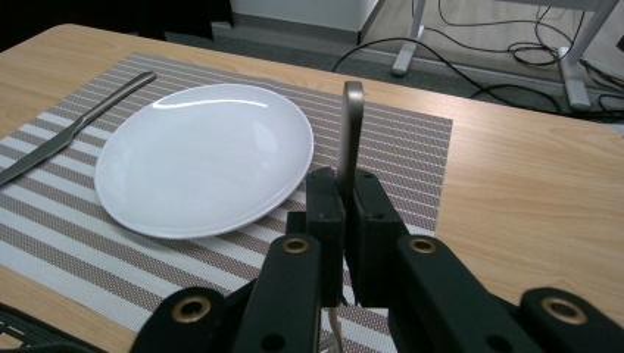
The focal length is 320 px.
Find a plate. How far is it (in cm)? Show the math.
Location: (206, 158)
Edges: (97, 188), (312, 134)
Size in the image = √((312 − 97)² + (188 − 134)²) = 222 px
Actual size ≈ 19.7 cm
Distance from the camera = focal length × actual size ÷ size in the image = 320 × 19.7 ÷ 222 = 28.4 cm
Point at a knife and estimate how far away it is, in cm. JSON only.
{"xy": [74, 128], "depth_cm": 34.6}
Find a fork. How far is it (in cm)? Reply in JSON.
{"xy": [352, 128], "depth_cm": 8.2}
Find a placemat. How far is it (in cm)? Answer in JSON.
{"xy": [412, 138], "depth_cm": 32.9}
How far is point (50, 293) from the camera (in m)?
0.23
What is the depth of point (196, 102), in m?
0.36
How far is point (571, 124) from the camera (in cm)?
34.1
